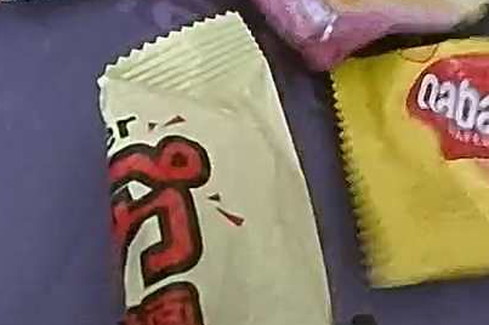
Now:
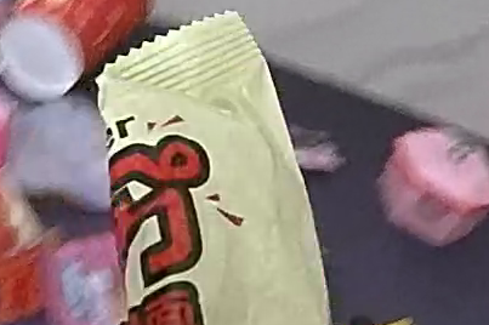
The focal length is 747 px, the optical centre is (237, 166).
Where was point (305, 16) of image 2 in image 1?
out of view
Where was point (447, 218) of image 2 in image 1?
out of view
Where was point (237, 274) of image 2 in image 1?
moved
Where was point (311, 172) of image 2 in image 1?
out of view
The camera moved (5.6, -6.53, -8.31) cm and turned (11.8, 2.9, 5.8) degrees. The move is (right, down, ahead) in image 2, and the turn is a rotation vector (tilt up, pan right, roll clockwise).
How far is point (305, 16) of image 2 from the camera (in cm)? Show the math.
Same point in image 1: out of view, so can't triangulate
Depth by eye ≈ 64.1 cm
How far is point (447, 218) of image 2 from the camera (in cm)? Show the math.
Same point in image 1: out of view, so can't triangulate
Depth by eye ≈ 40.4 cm
